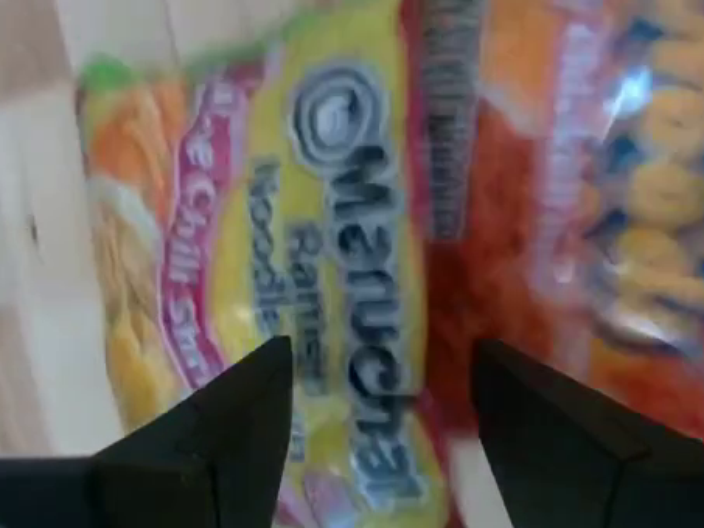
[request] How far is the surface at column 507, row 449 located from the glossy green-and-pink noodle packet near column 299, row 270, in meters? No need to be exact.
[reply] 0.05 m
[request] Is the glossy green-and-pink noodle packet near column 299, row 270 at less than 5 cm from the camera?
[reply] No
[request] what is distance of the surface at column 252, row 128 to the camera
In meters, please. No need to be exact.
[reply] 0.11 m
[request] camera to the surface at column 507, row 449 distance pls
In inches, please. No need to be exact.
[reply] 3 in
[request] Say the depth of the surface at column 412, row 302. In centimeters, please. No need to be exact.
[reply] 10 cm
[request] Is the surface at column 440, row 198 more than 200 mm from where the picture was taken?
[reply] No
